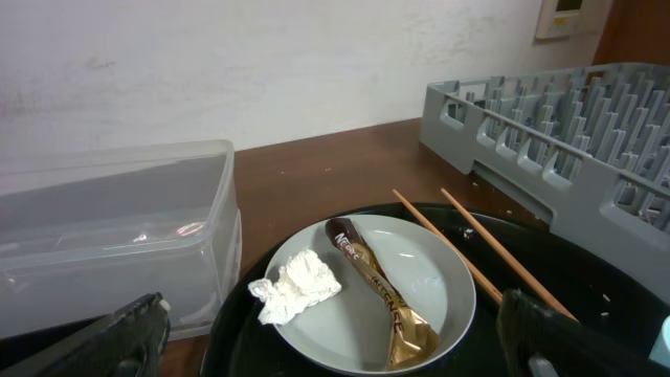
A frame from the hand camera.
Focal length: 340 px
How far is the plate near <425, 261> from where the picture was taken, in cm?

34.5 cm or so.

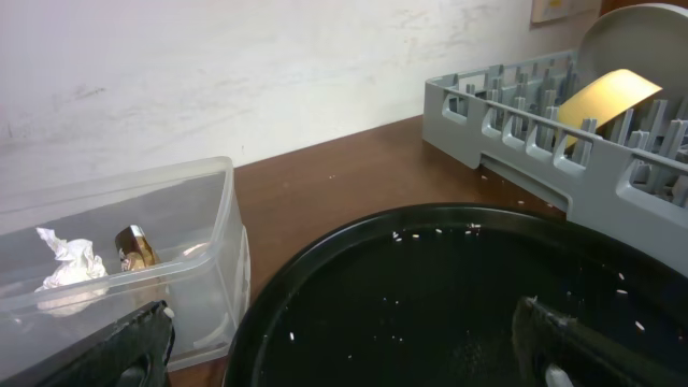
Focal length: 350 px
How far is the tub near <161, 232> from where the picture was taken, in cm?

40.4 cm or so.

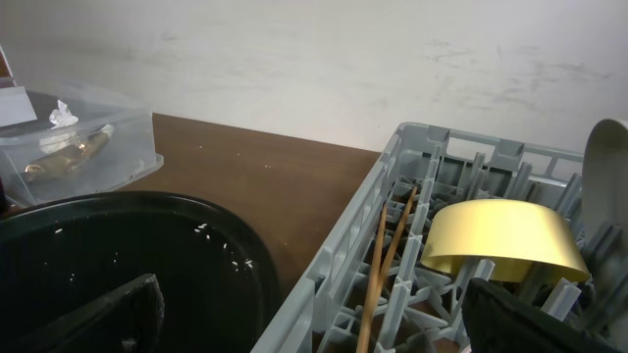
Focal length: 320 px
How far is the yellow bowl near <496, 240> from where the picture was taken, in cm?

22.3 cm or so.

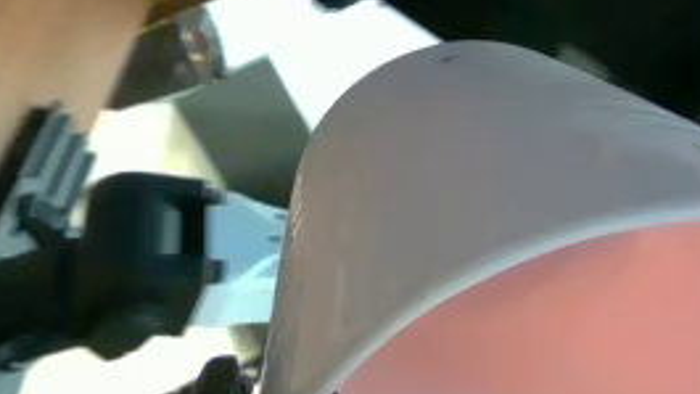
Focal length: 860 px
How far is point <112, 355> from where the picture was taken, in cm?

47.9 cm or so.

